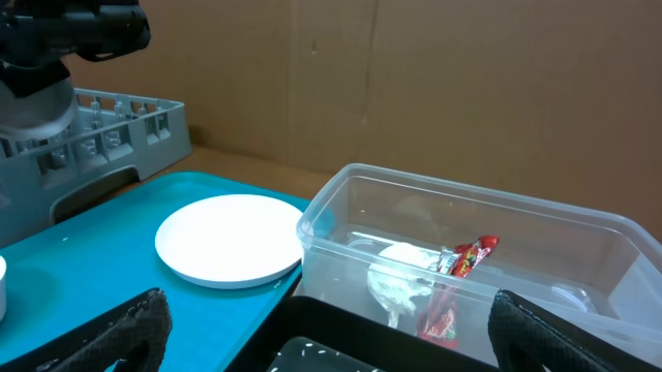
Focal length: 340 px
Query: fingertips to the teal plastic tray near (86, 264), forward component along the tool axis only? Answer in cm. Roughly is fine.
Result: Still 23 cm.
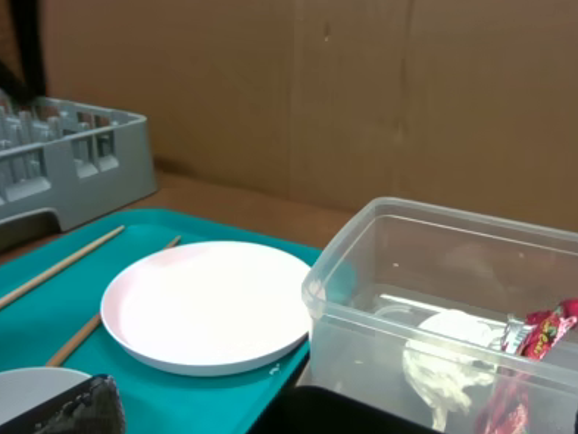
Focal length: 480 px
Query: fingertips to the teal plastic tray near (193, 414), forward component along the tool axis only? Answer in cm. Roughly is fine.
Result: Still 16 cm.
